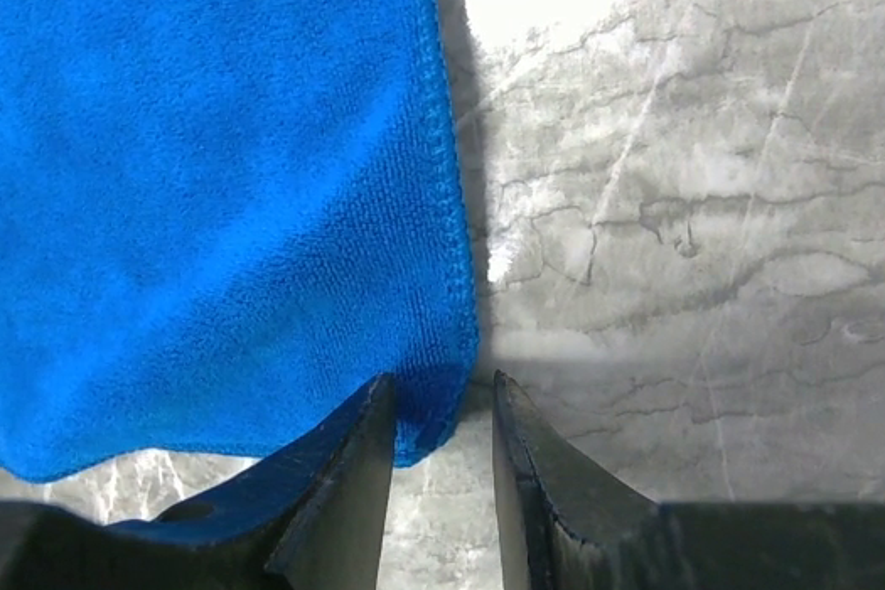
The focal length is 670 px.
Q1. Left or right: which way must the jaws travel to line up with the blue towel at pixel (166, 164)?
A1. Left.

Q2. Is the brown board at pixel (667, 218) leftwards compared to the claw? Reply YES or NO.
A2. No brown board in this image.

